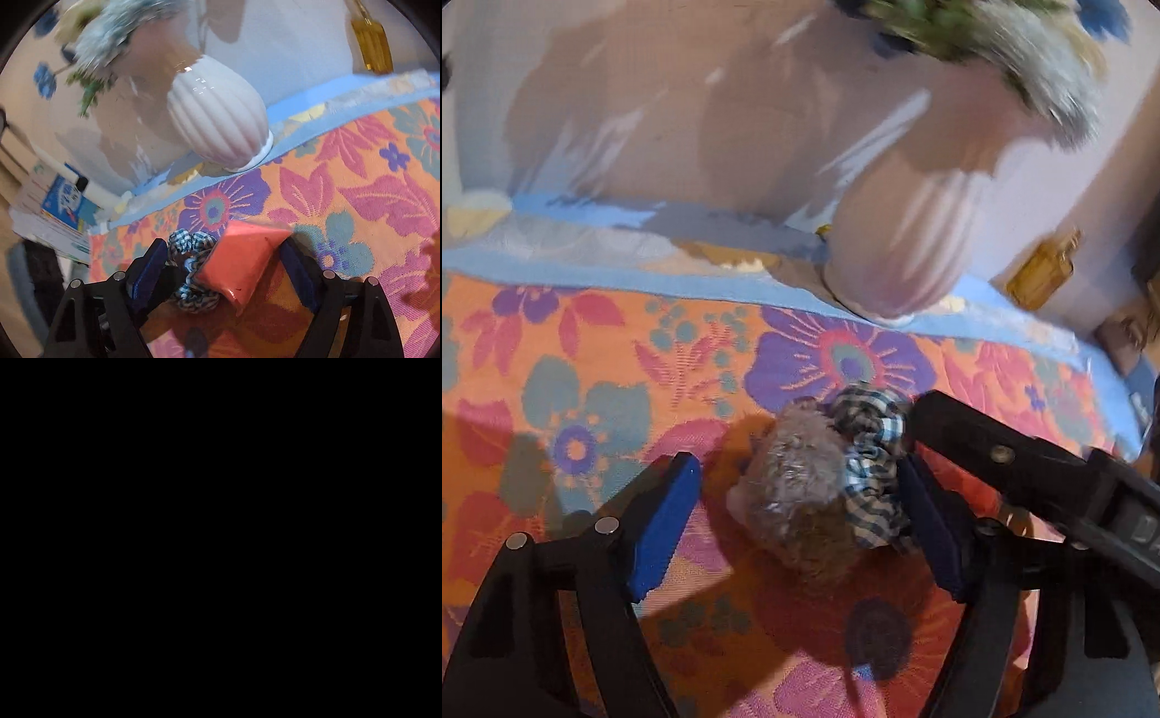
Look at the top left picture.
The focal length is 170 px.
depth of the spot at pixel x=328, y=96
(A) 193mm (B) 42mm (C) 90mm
A
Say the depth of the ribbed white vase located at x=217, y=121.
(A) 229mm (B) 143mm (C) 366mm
B
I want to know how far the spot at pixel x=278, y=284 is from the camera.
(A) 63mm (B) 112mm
B
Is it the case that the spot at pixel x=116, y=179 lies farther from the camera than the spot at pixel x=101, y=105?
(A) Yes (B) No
A
